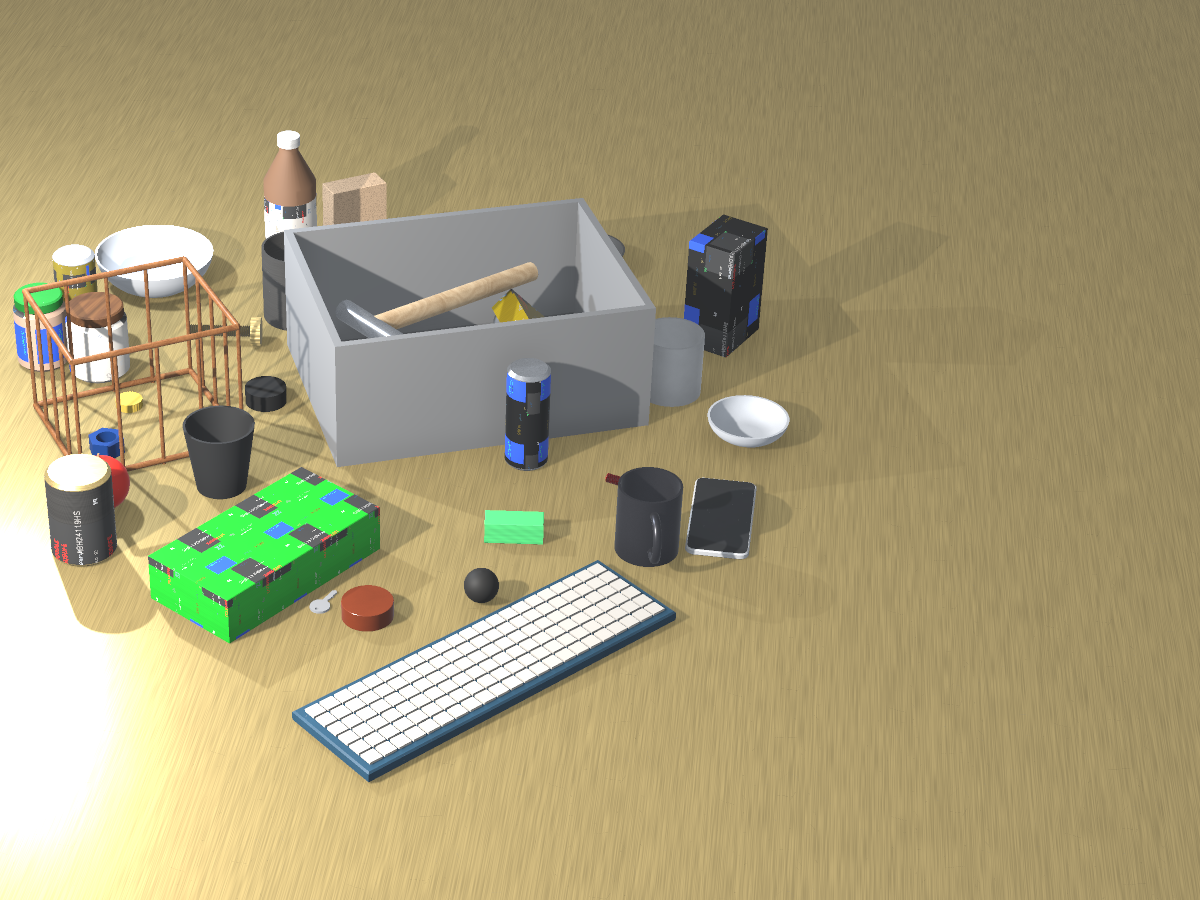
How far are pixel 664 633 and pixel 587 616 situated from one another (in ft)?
0.289

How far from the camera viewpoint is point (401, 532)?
286.2 cm

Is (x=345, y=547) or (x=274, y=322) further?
(x=274, y=322)

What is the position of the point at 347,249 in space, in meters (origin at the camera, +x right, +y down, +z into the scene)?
(-0.325, -0.258, 3.148)

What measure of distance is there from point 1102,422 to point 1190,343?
0.861ft

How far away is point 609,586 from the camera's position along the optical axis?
9.061ft

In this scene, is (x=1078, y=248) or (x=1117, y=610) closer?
(x=1117, y=610)

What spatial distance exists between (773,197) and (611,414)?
70.2 centimetres

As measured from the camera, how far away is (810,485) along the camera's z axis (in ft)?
9.788

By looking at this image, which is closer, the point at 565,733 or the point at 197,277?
the point at 565,733

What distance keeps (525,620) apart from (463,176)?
1116 mm

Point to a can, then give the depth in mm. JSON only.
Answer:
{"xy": [80, 509], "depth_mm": 2732}

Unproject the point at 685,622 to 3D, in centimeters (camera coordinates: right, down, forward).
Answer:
(9.6, 19.3, 274.0)

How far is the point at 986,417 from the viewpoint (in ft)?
10.279

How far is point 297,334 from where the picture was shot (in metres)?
3.121

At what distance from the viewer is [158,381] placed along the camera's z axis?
2.896m

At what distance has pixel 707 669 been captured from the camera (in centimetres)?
267.0

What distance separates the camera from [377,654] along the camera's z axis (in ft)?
8.750
